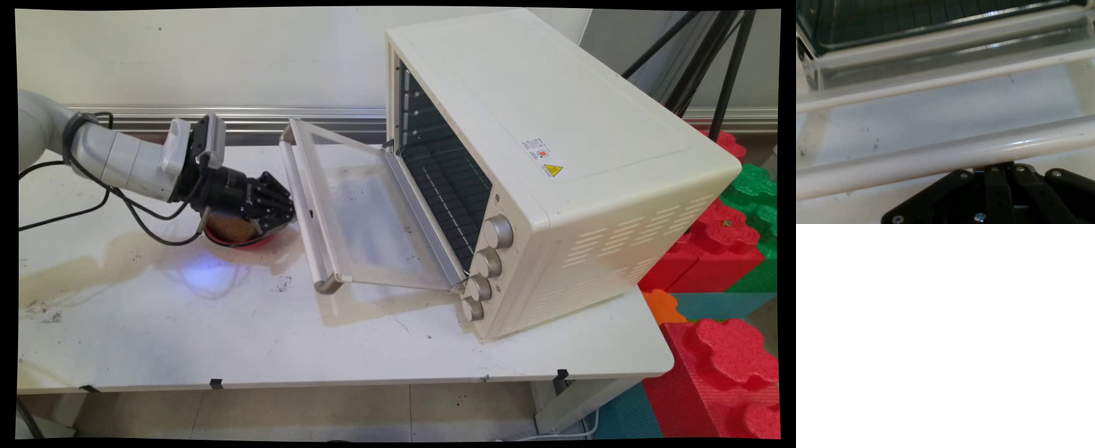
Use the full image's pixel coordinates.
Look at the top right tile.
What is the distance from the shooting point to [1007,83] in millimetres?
387

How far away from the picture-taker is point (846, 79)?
40.7 centimetres

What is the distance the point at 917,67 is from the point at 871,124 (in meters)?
0.10

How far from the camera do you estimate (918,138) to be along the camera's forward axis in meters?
0.36

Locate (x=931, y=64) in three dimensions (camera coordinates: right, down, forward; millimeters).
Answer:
(-21, -67, 403)

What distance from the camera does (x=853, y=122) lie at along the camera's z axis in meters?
0.39

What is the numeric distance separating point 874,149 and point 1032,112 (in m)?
0.20

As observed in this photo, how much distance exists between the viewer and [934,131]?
36.1 cm

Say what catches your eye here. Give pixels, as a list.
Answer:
- handle bar (936, 157)

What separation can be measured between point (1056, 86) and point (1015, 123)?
0.08 metres

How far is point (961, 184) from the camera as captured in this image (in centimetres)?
12.4

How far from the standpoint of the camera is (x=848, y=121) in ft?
1.28

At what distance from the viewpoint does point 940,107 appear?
38.1 cm

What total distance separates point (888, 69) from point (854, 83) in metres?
0.05

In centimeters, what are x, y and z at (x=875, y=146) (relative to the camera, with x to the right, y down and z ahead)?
(-8.9, 4.5, 36.0)
